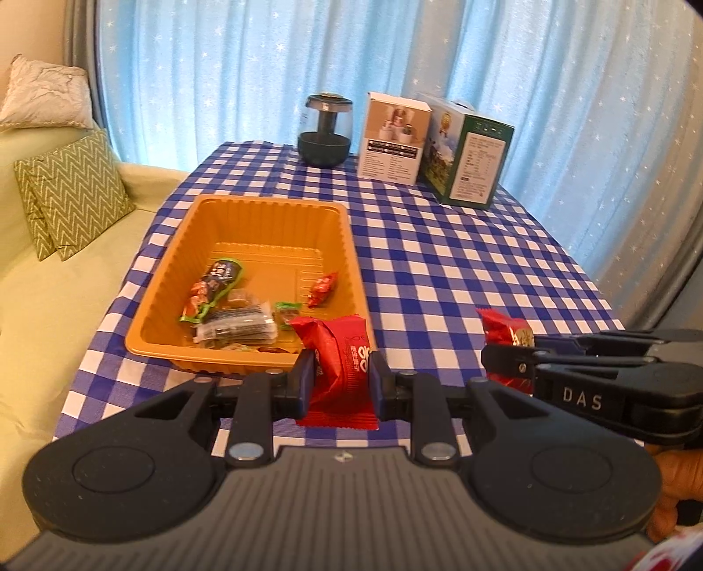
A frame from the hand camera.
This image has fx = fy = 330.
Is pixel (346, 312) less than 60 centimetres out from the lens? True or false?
true
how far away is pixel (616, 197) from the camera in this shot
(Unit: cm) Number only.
85.1
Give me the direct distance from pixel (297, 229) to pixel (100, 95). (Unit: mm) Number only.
1310
